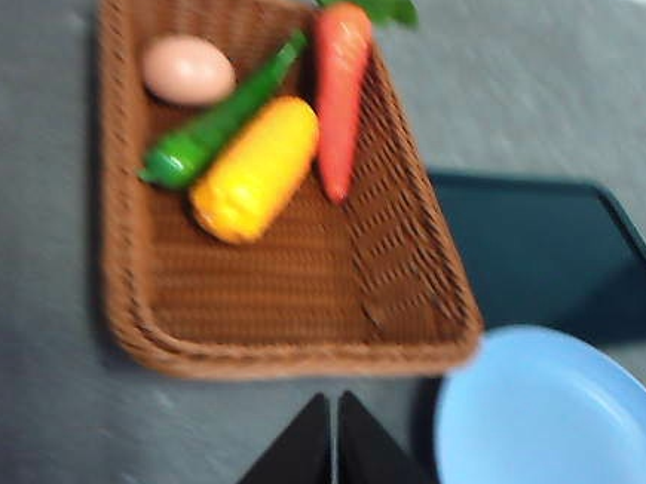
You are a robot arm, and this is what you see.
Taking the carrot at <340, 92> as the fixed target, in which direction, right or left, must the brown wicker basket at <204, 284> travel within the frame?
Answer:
right
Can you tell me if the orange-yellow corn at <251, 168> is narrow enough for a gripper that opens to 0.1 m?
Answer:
Yes
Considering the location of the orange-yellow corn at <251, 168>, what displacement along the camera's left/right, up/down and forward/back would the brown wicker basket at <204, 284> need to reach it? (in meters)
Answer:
right 0.027, up 0.065, back 0.001
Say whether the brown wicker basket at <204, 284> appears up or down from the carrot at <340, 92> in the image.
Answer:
down
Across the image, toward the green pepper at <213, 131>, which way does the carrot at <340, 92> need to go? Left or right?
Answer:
left
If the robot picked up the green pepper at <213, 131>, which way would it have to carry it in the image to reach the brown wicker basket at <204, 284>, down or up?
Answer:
down
